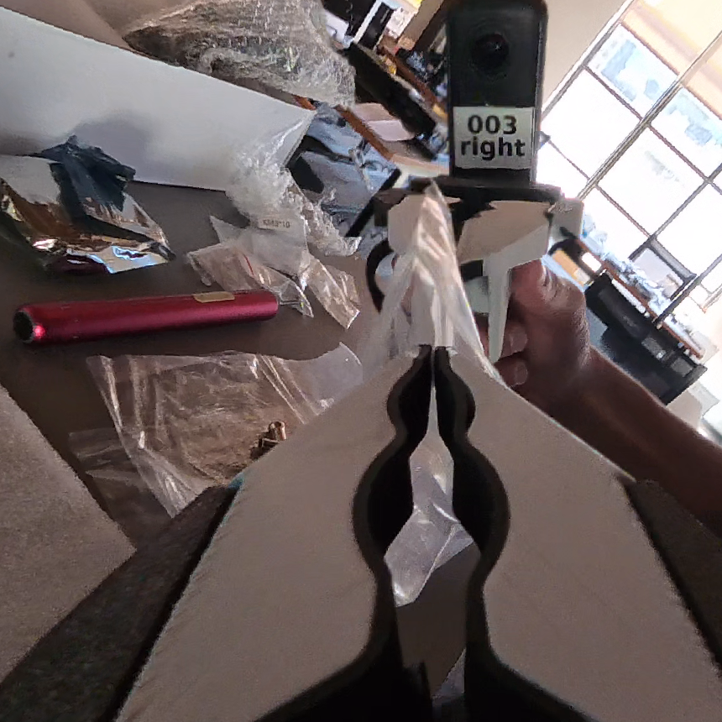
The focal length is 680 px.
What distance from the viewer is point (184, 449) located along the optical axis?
32.4cm

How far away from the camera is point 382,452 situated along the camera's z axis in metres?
0.100

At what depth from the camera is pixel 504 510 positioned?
88 millimetres

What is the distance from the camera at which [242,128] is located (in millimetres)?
525

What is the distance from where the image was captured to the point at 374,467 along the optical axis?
0.097 metres

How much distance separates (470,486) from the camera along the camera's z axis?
10.1 cm

